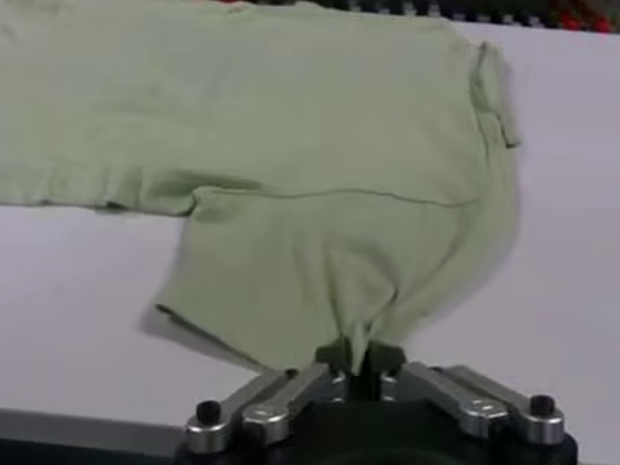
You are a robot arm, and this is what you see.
Q: please estimate depth for the surface at (295, 218)
A rough figure will do.
A: Approx. 12 in
Q: From where this photo was taken, how far away is the surface at (29, 52)? A rough figure will do.
A: Approx. 20 in
Q: Tell me by how much the surface at (573, 9) is farther from the camera than the surface at (441, 171). A rough figure will do.
A: Approx. 41 in
Q: In this picture, how far from the camera is the surface at (211, 364)? A rough figure will do.
A: Approx. 9 in
Q: how far the surface at (573, 9) from the surface at (211, 364)
A rough figure will do.
A: Approx. 62 in
Q: Give the 3D distance separating the surface at (295, 218) and the surface at (152, 413). A rough figure will do.
A: Approx. 6 in
Q: Camera-to-surface at (79, 241) range? A rough figure will do.
A: Approx. 12 in
Q: What depth would a depth sensor at the camera report for the surface at (152, 413)? A rough figure will do.
A: Approx. 8 in
